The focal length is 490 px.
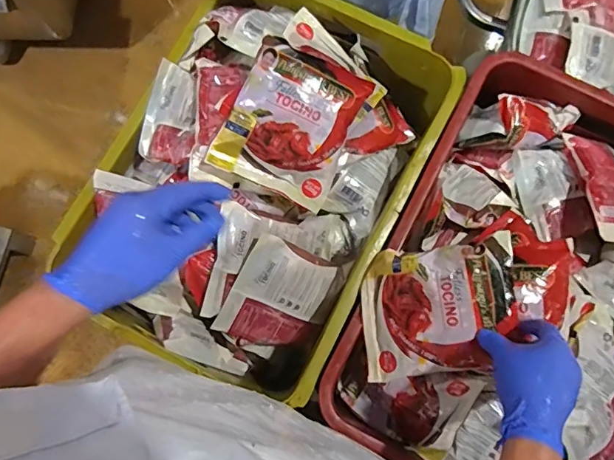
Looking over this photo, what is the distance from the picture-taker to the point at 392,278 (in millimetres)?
537

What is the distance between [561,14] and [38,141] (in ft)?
4.431

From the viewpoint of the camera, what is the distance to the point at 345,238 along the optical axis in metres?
0.659

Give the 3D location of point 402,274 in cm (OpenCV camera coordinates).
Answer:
(10.4, 4.8, 53.4)

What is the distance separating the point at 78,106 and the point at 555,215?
51.69 inches

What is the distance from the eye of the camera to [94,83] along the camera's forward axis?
1414mm

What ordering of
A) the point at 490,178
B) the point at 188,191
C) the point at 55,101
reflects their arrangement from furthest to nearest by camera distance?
the point at 55,101
the point at 490,178
the point at 188,191

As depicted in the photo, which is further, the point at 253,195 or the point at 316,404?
the point at 253,195

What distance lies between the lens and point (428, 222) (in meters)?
0.602

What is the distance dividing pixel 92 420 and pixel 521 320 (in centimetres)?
42.8

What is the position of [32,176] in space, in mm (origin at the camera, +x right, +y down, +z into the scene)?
(-784, -152, 1393)

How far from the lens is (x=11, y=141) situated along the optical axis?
1.402m

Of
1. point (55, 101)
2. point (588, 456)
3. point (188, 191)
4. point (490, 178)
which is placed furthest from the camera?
point (55, 101)

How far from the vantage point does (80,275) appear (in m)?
0.340

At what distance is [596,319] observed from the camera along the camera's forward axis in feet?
1.741

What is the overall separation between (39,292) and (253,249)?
26.9cm

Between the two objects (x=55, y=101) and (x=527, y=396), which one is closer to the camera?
(x=527, y=396)

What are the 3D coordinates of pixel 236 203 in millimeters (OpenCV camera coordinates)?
(-86, -32, 590)

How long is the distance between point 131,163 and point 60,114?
0.961 meters

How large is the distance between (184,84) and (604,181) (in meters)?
0.538

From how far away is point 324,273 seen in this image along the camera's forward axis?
0.609 m

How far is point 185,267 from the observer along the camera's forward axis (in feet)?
2.021

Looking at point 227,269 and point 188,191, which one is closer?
point 188,191
